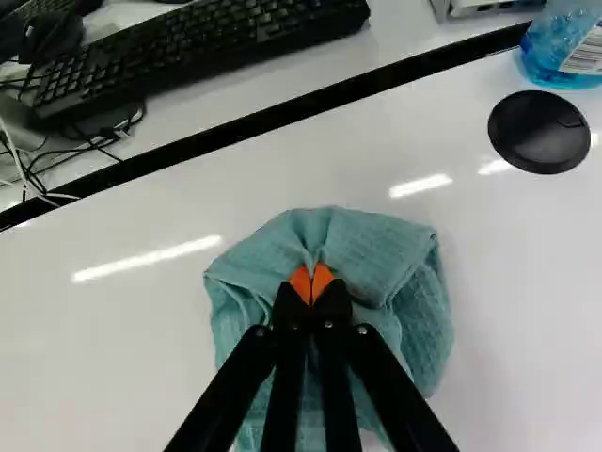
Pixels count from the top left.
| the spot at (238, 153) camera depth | 25.8cm |
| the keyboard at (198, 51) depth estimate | 25.1cm |
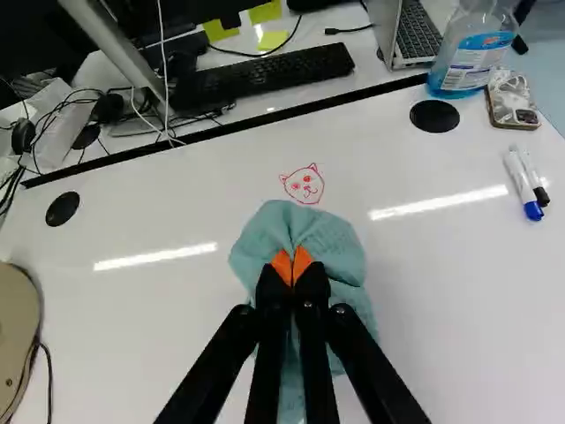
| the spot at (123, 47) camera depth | 38.0cm |
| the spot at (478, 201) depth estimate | 33.6cm |
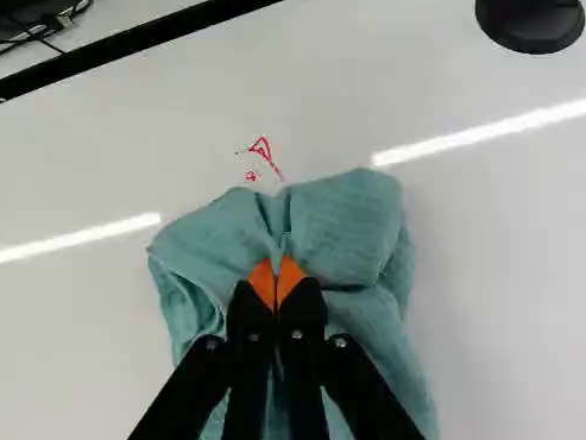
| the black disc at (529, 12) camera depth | 25.5cm |
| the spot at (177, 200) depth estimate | 24.7cm |
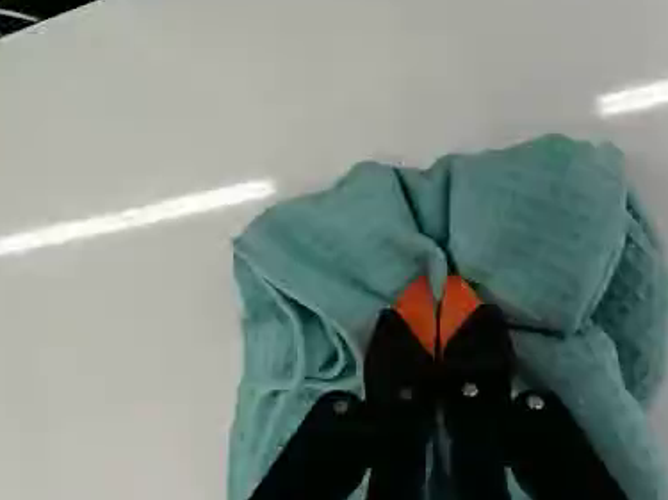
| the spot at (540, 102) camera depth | 19.8cm |
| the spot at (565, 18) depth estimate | 19.6cm |
